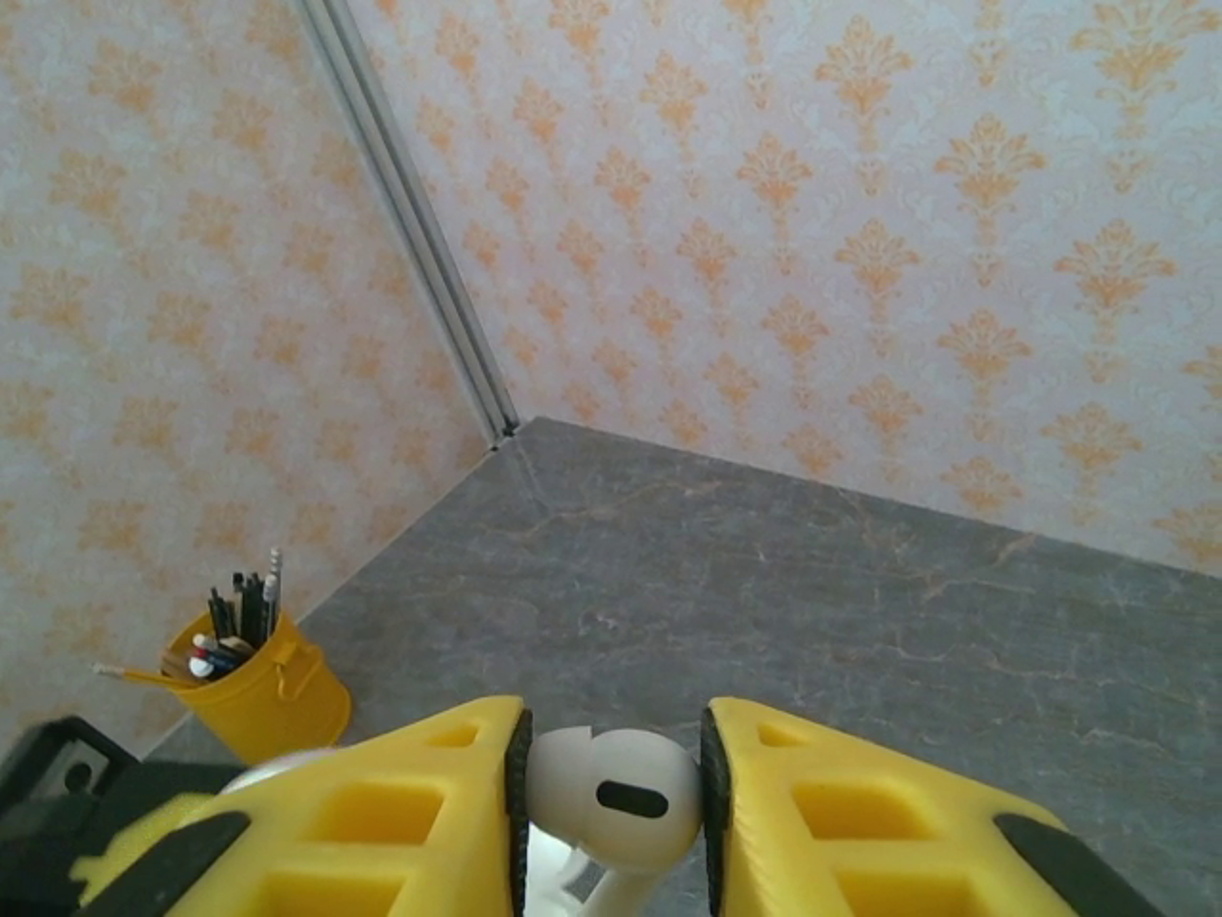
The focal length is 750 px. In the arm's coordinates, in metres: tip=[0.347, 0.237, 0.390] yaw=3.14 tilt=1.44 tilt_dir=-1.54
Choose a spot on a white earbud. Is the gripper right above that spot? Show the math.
White earbud: at (606, 788)
Going straight down, the gripper lands at: (621, 733)
Gap right in the picture ≈ -0.001 m
Gap up in the picture ≈ -0.008 m
Picture right, in the arm's axes = (cos(yaw), sin(yaw)) = (cos(3.14), sin(3.14)) = (-1.000, 0.002)
Picture up, in the arm's axes = (-sin(yaw), cos(yaw)) = (-0.002, -1.000)
Move = gap right * picture right + gap up * picture up = -0.001 * (-1.000, 0.002) + (-0.008) * (-0.002, -1.000) = (0.001, 0.008) m
New position = tip + move = (0.347, 0.237) + (0.001, 0.008) = (0.348, 0.245) m
Distance to move = sqrt(0.001^2 + 0.008^2) = 0.008 m
Lined up (within 0.02 m)? 0.008 < 0.02, so yes
